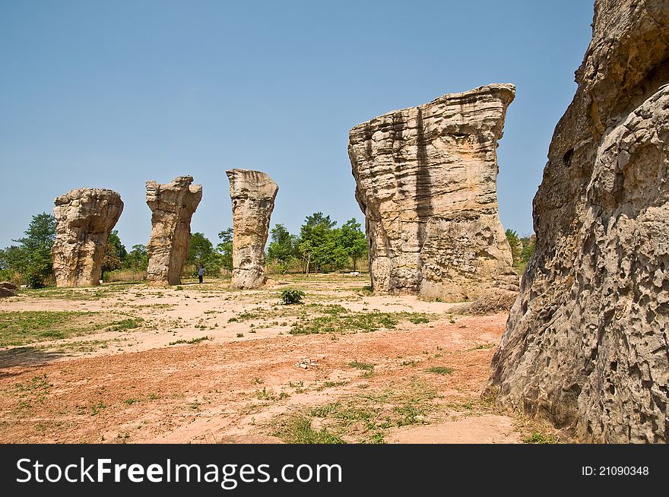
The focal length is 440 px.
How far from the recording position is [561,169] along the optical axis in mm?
5016

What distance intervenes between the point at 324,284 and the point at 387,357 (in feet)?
70.1

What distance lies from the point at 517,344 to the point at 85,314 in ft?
45.3

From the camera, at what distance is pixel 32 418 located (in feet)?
16.1

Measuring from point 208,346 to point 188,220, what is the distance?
24707 mm

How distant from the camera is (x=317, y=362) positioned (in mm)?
7219

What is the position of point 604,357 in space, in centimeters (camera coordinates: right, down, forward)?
(202, 82, 328)

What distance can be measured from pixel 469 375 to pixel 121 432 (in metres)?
4.37

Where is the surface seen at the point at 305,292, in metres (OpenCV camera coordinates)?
(-1.42, 2.22, 21.81)

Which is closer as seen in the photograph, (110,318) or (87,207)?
(110,318)

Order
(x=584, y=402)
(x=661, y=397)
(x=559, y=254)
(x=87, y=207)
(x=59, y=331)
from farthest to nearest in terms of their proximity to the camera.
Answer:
(x=87, y=207), (x=59, y=331), (x=559, y=254), (x=584, y=402), (x=661, y=397)

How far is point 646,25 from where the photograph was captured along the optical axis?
3.48 m

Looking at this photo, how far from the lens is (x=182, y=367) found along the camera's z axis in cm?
718

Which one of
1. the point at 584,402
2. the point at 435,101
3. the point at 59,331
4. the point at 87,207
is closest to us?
the point at 584,402

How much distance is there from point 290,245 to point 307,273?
33.8 ft

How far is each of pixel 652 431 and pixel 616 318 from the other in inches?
31.1

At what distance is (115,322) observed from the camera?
12.5 meters

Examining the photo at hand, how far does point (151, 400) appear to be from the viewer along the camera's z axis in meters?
5.48

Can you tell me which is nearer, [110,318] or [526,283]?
[526,283]

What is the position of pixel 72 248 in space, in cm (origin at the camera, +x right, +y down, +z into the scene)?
(-1801, -3, 3011)

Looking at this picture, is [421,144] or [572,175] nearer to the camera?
[572,175]

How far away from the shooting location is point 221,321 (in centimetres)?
1268
